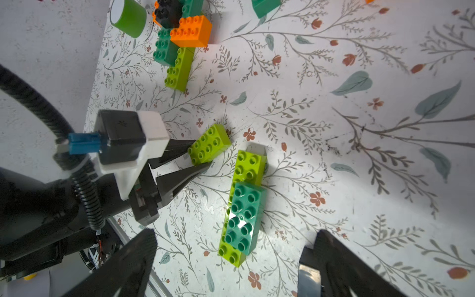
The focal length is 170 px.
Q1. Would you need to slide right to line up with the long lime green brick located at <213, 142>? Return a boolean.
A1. False

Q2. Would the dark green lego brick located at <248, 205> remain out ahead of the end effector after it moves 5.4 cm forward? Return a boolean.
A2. True

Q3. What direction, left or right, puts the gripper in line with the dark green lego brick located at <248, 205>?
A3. right

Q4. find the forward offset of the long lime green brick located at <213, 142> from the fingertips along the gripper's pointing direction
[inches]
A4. 5.3

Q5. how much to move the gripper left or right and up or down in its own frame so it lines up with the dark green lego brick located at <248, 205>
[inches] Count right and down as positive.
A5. (0.5, 1.7)

